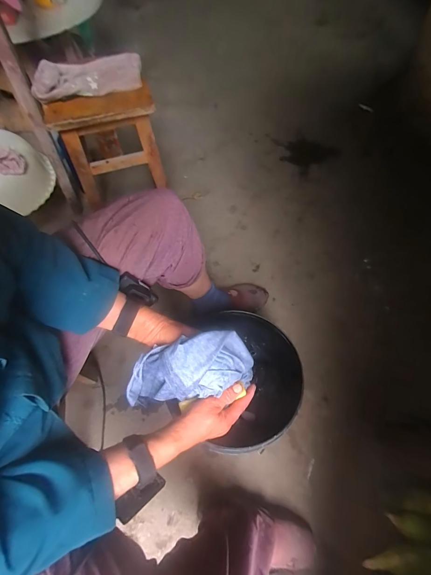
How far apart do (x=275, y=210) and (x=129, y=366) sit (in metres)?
0.735

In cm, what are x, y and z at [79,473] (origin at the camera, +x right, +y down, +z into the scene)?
(-14.7, 20.0, 31.3)

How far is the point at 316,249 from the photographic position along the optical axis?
38.90 inches

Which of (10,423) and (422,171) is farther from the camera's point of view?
(422,171)

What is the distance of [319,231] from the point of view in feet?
3.390

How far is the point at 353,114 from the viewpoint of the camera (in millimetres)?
1433

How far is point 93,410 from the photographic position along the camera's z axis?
0.750m

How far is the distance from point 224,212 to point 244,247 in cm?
17.3

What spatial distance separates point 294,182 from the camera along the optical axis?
1.157 metres

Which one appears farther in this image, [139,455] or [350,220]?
[350,220]

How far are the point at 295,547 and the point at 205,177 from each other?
3.647 feet

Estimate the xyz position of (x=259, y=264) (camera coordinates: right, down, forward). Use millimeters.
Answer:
(143, -76, 957)

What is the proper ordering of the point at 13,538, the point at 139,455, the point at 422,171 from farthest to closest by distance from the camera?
the point at 422,171 → the point at 139,455 → the point at 13,538

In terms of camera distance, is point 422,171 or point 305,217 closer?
point 305,217

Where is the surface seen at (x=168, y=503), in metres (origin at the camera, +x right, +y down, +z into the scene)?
(-0.108, 0.492, 0.665)

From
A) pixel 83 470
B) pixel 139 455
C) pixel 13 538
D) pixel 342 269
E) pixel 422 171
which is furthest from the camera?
pixel 422 171

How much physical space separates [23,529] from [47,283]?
258 millimetres

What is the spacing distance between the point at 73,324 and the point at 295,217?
2.868ft

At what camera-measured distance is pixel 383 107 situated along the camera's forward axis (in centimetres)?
136.1

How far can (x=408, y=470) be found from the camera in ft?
2.184

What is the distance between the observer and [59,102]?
61.5 centimetres

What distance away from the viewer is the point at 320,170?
1.195 metres

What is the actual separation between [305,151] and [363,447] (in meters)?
1.083
